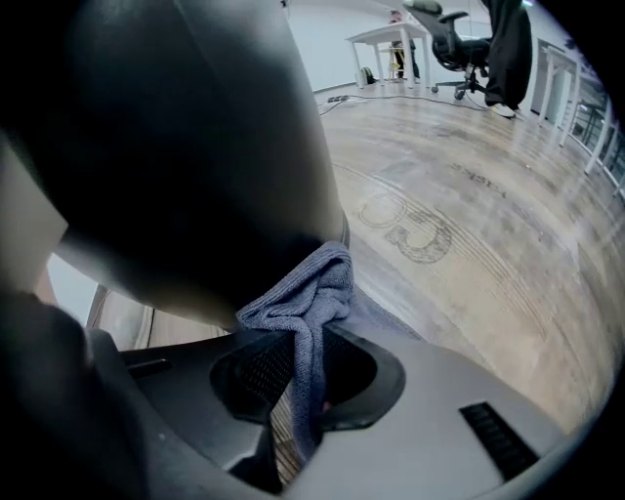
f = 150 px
The camera sees the grey cloth seen at 310,294 at a depth of 103 millimetres.
In this photo, of point 257,321 and point 433,260, the one closer to the camera is point 257,321.
Seen from the camera, point 391,149 lies at a depth of 236 millimetres.
Of the two, point 281,357 and point 408,134, the one nearest the camera is point 281,357.
The distance from the camera to point 304,336 is 91 millimetres.
